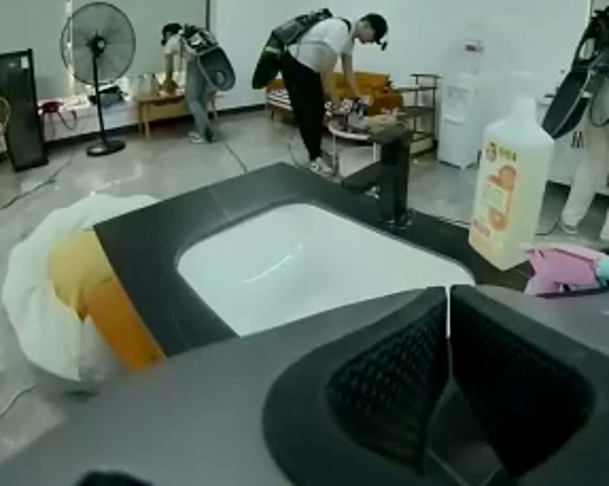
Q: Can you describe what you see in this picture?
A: Behind your dark gripper is a black counter with a sink, a faucet and a plastic bottle, and beyond it people wearing backpacks are in a room with a standing fan, wooden furniture and a water dispenser.
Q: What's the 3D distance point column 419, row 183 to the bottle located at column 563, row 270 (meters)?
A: Around 2.40 m, point to point.
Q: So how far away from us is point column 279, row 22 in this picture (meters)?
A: Roughly 4.04 m from the viewpoint.
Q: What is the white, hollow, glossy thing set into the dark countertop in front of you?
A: It is a sink basin.
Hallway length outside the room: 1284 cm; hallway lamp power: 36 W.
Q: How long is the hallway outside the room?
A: The hallway outside the room is 1284 cm long.
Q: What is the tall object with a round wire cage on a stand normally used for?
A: Blowing air to cool a room
